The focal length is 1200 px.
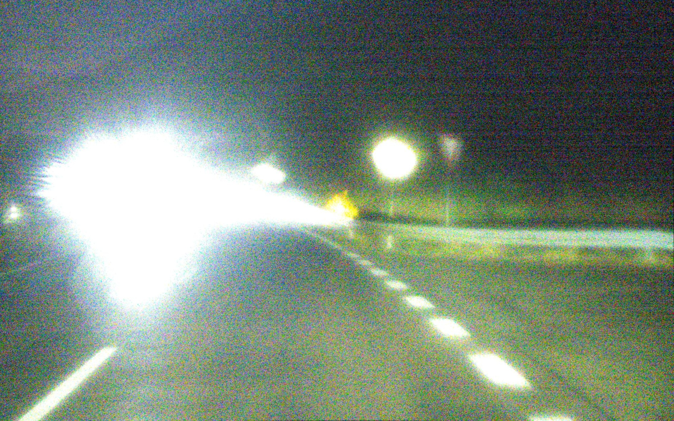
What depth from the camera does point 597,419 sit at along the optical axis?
26.0ft

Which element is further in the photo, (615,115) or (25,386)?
(615,115)

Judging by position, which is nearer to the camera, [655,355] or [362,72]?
[655,355]

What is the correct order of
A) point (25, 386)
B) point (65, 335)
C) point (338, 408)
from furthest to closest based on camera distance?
point (65, 335) → point (25, 386) → point (338, 408)

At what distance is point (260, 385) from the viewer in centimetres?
933

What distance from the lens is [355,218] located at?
122ft

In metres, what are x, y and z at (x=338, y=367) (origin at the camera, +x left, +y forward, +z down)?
(-0.04, 10.39, 1.38)

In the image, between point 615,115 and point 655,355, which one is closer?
point 655,355

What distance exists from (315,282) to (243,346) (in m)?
25.3

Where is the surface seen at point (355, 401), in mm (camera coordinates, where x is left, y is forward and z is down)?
(-150, 8732, 1411)

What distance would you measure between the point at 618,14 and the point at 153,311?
2191 centimetres

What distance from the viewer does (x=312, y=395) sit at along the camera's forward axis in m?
9.21

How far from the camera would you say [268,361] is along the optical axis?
10.6 metres

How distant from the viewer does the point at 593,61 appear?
32311 mm

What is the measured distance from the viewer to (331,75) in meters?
36.7

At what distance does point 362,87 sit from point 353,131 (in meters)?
1.33

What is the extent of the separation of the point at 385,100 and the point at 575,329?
23686 millimetres

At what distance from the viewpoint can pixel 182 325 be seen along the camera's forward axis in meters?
13.3

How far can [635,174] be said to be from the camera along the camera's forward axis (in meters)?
33.6

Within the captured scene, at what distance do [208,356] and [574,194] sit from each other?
976 inches

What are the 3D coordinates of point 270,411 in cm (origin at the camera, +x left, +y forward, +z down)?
(44, 835, 142)

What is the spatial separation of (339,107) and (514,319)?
23.0 meters

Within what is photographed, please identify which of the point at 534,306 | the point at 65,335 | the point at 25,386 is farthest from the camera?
the point at 534,306
